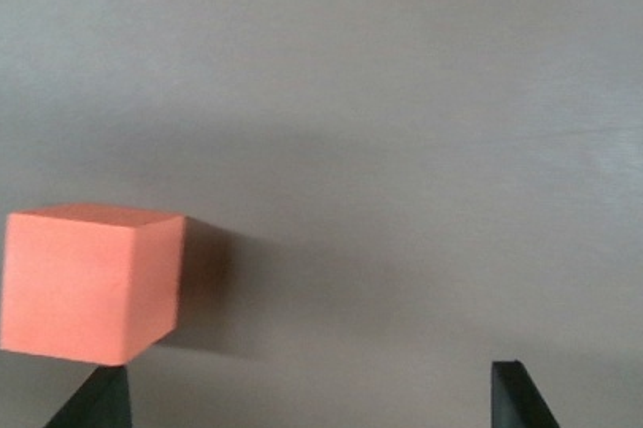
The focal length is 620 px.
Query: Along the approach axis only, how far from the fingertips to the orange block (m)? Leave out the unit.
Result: 0.101
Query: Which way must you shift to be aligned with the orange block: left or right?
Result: left
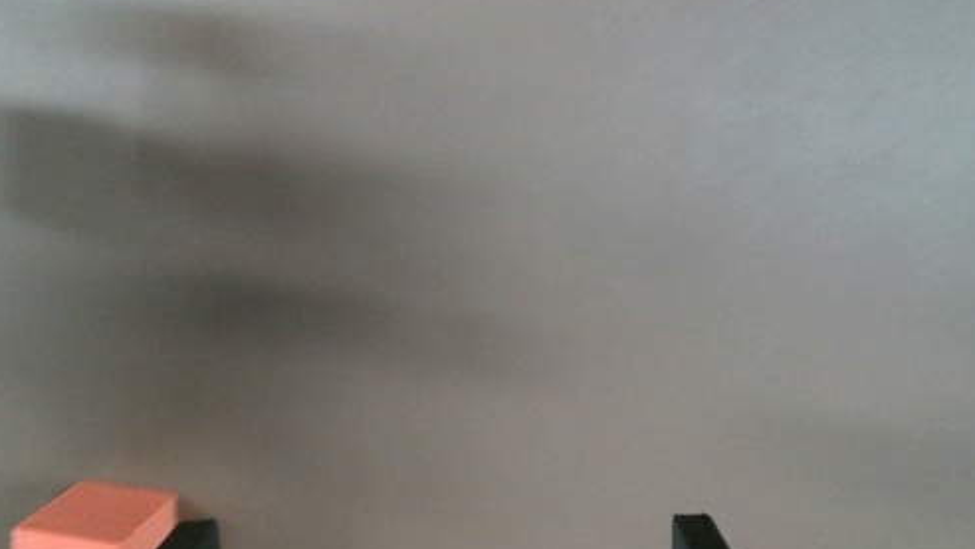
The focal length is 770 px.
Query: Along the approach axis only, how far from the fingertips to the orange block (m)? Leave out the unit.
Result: 0.215
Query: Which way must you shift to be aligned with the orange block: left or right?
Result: left
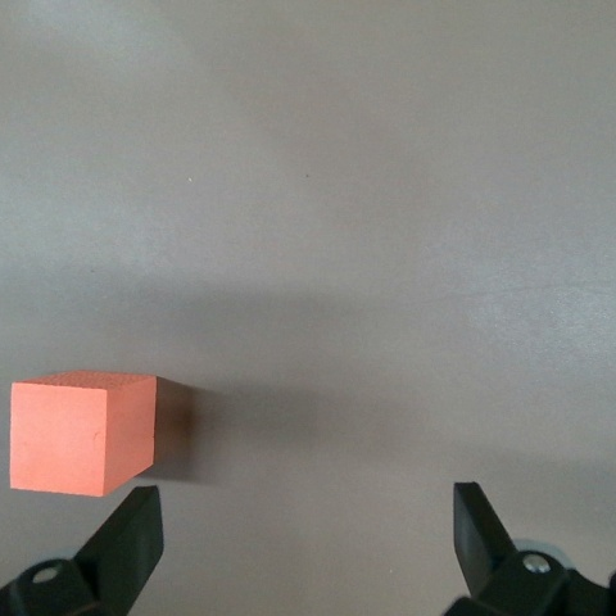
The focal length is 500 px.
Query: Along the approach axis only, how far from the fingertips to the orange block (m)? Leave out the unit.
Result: 0.115
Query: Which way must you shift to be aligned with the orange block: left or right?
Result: left
